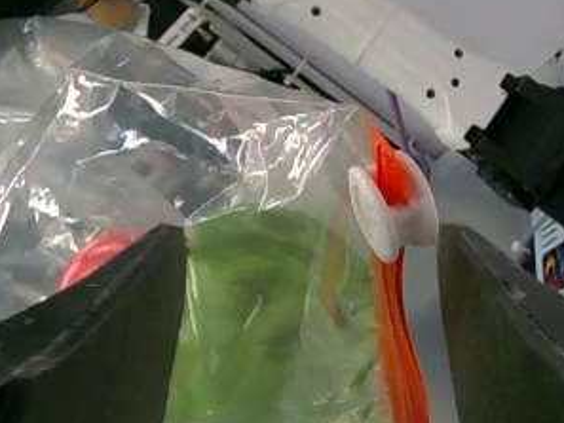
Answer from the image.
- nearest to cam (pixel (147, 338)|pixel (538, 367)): pixel (538, 367)
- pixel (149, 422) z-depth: 12.3 centimeters
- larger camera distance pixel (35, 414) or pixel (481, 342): pixel (481, 342)
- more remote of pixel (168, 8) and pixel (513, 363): pixel (168, 8)
